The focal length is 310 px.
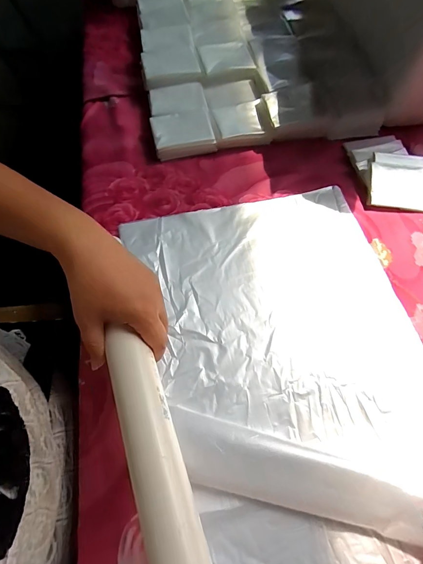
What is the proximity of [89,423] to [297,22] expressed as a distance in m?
0.683

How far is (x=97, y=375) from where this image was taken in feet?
1.053

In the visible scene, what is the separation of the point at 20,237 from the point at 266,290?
257 millimetres

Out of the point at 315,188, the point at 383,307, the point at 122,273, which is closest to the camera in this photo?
the point at 122,273

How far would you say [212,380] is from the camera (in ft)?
1.043

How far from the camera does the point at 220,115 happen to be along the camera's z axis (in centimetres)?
44.0

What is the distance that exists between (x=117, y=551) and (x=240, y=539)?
0.102 m

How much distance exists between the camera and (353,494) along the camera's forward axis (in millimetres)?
258

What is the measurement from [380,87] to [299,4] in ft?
0.821

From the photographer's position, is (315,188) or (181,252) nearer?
(181,252)

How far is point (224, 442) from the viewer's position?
11.03 inches

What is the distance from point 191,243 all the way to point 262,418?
214 millimetres

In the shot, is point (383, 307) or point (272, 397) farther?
point (383, 307)

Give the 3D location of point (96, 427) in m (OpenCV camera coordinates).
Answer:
(-0.110, 0.139, 0.297)

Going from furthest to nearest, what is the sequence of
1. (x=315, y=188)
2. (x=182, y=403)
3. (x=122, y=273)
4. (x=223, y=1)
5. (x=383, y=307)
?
(x=223, y=1) > (x=315, y=188) > (x=383, y=307) > (x=182, y=403) > (x=122, y=273)

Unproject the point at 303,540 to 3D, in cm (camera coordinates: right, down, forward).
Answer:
(7.7, 21.7, 26.4)

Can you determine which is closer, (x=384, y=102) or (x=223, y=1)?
(x=384, y=102)

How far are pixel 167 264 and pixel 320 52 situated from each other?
1.419 ft

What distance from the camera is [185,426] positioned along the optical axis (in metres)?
0.290

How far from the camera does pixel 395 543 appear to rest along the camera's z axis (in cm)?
26.4

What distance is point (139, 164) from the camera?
435 millimetres

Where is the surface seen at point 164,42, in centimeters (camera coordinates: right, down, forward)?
(-7.6, -38.7, 48.7)

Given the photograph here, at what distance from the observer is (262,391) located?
12.38 inches
